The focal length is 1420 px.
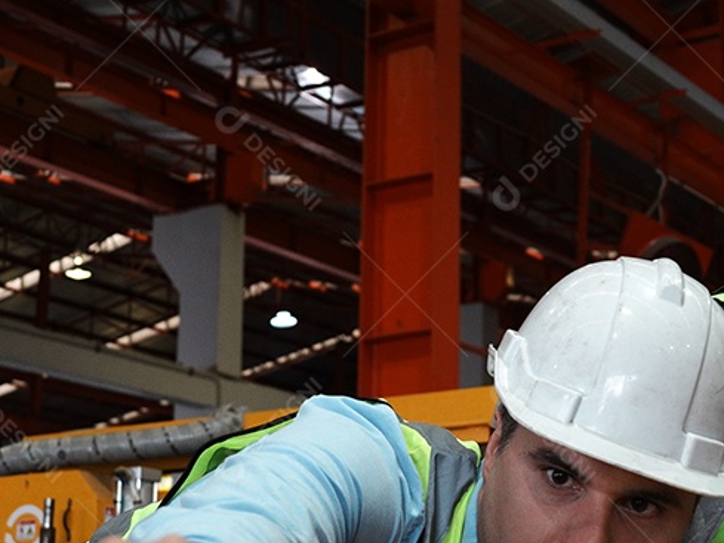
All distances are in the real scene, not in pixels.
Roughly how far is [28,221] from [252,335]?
616 cm

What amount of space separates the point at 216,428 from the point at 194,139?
1034cm

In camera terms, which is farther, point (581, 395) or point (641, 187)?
point (641, 187)

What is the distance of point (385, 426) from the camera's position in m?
1.96

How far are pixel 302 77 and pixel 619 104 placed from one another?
512 cm

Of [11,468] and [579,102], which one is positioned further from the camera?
[579,102]

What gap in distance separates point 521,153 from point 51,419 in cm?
1341

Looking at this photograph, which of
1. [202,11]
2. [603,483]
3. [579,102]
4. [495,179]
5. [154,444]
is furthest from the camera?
[495,179]

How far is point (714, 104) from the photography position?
1055cm

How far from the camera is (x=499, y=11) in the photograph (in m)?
14.9

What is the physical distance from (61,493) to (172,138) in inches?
402

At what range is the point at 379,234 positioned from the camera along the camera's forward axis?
8.54 meters

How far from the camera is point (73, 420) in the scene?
27989 millimetres

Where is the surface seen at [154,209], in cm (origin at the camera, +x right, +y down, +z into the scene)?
(-239, -72, 1642)

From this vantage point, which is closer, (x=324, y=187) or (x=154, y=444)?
(x=154, y=444)

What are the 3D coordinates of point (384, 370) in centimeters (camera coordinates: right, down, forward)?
(13, 58, 825)

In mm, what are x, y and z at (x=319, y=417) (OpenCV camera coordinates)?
(-55, 190, 1837)

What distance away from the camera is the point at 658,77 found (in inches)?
391

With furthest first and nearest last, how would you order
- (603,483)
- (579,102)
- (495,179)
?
1. (495,179)
2. (579,102)
3. (603,483)

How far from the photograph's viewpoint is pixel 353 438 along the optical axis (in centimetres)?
179

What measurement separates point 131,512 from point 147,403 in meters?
23.2

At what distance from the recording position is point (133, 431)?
7109 mm

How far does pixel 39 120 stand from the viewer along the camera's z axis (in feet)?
45.1
